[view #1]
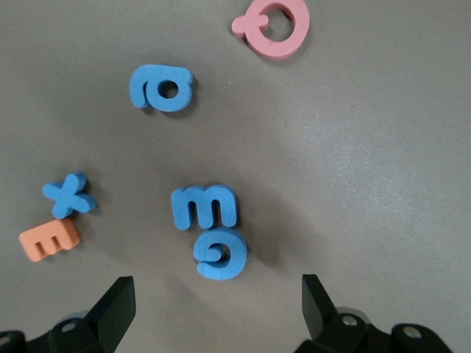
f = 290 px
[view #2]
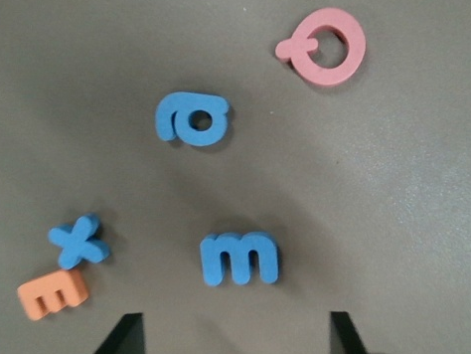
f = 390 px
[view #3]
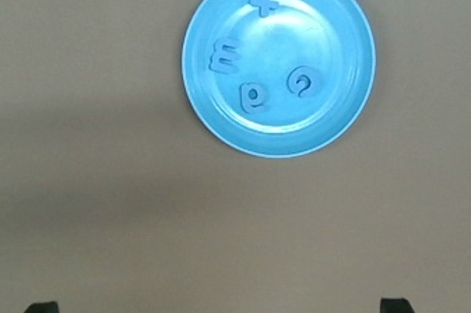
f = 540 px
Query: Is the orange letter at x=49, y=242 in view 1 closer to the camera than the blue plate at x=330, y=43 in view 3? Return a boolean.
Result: true
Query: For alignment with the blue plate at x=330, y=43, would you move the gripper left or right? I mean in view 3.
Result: right
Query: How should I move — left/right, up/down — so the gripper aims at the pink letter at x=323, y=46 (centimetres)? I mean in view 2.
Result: right: 3.9 cm, up: 12.1 cm
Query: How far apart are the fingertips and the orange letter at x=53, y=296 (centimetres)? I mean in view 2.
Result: approx. 10.0 cm
